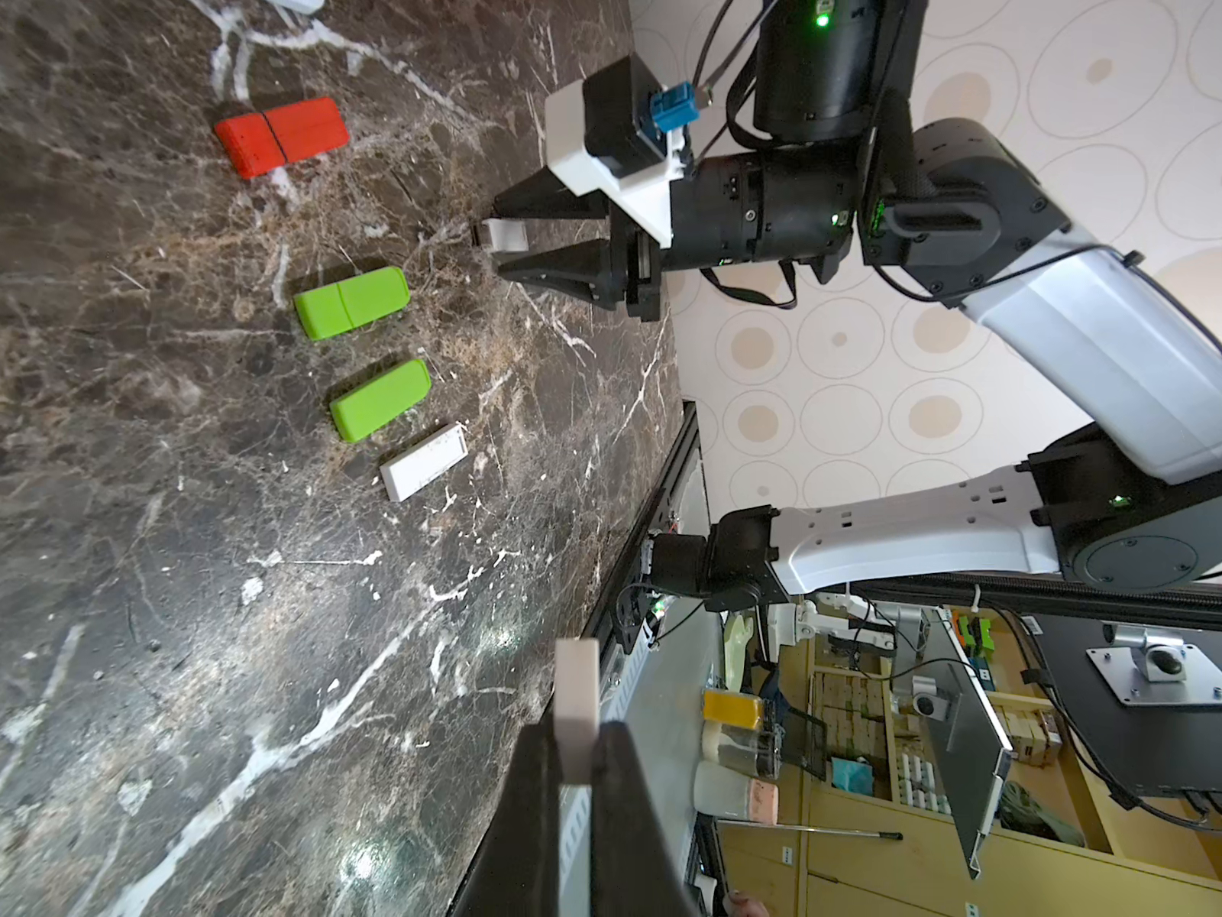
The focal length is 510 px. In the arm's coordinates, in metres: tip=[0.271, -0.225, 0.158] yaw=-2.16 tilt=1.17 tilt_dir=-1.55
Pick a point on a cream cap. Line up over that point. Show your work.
Cream cap: at (577, 684)
Where the gripper would land: (156, 648)
Error right in the picture ≈ -0.005 m, after correcting for the viewing angle (in raw pixels, the point is right of the landing spot)
Error up in the picture ≈ 0.013 m, after correcting for the viewing angle (in raw pixels, the point is below the landing spot)
Picture right, in the arm's axes = (cos(yaw), sin(yaw)) = (cos(-2.16), sin(-2.16)) = (-0.556, -0.831)
Picture up, in the arm's axes = (-sin(yaw), cos(yaw)) = (0.831, -0.556)
Move = error right * picture right + error up * picture up = -0.005 * (-0.556, -0.831) + 0.013 * (0.831, -0.556) = (0.014, -0.003) m
Target = tip + move = (0.271, -0.225) + (0.014, -0.003) = (0.285, -0.228) m
Length of the move = sqrt(0.014^2 + (-0.003)^2) = 0.014 m
Lined up already (within 0.02 m)? 0.014 < 0.02, so yes
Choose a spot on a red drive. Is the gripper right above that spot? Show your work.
Red drive: at (281, 136)
Where the gripper would land: (156, 648)
Error right in the picture ≈ 0.025 m
Error up in the picture ≈ 0.173 m
Picture right, in the arm's axes = (cos(yaw), sin(yaw)) = (cos(-2.16), sin(-2.16)) = (-0.556, -0.831)
Picture up, in the arm's axes = (-sin(yaw), cos(yaw)) = (0.831, -0.556)
Move = error right * picture right + error up * picture up = 0.025 * (-0.556, -0.831) + 0.173 * (0.831, -0.556) = (0.130, -0.117) m
Target = tip + move = (0.271, -0.225) + (0.130, -0.117) = (0.401, -0.342) m
Length of the move = sqrt(0.130^2 + (-0.117)^2) = 0.175 m
Lined up (within 0.02 m)? 0.175 >= 0.02, so no
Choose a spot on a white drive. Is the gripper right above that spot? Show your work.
White drive: at (421, 474)
Where the gripper would land: (156, 648)
Error right in the picture ≈ 0.108 m
Error up in the picture ≈ 0.058 m
Picture right, in the arm's axes = (cos(yaw), sin(yaw)) = (cos(-2.16), sin(-2.16)) = (-0.556, -0.831)
Picture up, in the arm's axes = (-sin(yaw), cos(yaw)) = (0.831, -0.556)
Move = error right * picture right + error up * picture up = 0.108 * (-0.556, -0.831) + 0.058 * (0.831, -0.556) = (-0.012, -0.122) m
Target = tip + move = (0.271, -0.225) + (-0.012, -0.122) = (0.259, -0.347) m
Length of the move = sqrt((-0.012)^2 + (-0.122)^2) = 0.123 m
Lined up (within 0.02 m)? 0.123 >= 0.02, so no
